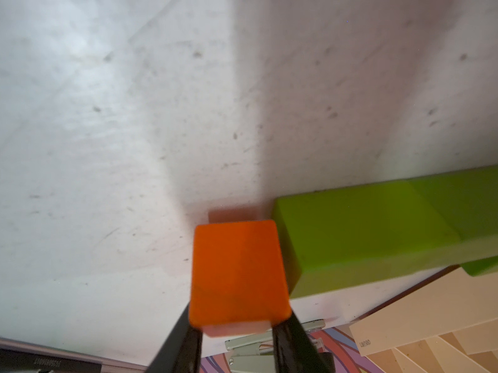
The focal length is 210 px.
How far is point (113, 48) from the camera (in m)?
0.043
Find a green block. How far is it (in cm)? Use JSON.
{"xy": [359, 235], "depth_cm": 7.5}
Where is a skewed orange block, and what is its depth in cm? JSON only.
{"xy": [238, 294], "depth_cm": 6.8}
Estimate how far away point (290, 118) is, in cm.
6.2
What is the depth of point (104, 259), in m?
0.099
